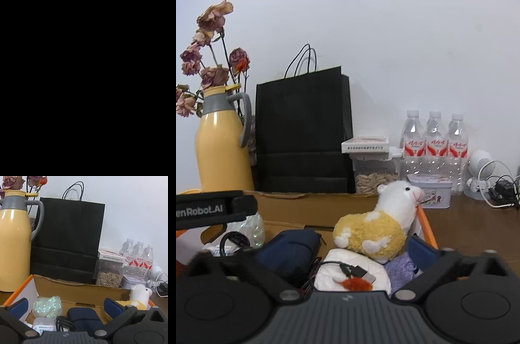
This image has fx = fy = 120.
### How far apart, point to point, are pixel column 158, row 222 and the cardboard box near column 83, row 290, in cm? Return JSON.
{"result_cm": 56.0}

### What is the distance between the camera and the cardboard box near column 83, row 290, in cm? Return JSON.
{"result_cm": 32.2}

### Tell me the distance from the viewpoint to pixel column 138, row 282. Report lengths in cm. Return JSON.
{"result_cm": 46.1}

